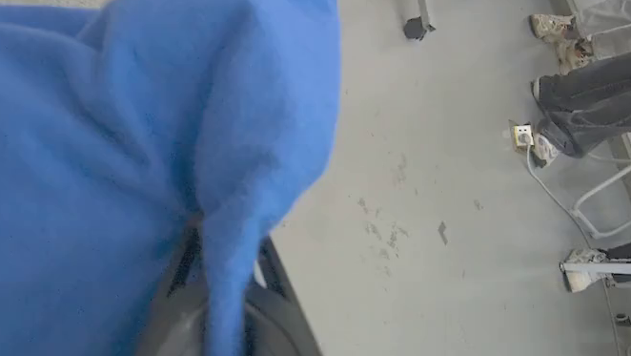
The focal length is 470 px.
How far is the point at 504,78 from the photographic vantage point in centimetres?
185.5

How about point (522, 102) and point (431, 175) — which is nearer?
point (431, 175)

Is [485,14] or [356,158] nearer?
[356,158]

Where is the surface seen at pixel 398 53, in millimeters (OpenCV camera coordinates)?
(212, -325, 1315)

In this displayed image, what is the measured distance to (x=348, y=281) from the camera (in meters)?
0.944

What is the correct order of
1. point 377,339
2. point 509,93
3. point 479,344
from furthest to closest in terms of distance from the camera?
point 509,93 → point 479,344 → point 377,339

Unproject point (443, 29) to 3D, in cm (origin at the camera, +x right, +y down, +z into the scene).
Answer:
(38.4, -45.8, 157.1)

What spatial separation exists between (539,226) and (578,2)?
5.486ft

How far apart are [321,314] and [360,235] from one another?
0.207m

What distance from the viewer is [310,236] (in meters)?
0.889

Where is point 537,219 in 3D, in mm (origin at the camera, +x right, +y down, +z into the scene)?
(710, 135, 1735)

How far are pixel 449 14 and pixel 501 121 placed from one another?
393mm

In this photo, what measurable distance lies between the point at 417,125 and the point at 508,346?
0.632m

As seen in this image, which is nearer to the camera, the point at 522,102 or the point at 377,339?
the point at 377,339

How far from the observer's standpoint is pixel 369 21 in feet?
4.074

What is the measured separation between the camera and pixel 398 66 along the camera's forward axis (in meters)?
1.299

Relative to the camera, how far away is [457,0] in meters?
1.717

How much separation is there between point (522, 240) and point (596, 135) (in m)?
0.608

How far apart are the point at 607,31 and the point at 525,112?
75.7 cm

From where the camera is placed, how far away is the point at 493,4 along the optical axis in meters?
1.973

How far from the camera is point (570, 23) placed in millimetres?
2378

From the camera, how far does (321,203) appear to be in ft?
3.056

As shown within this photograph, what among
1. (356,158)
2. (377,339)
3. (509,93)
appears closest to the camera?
(377,339)
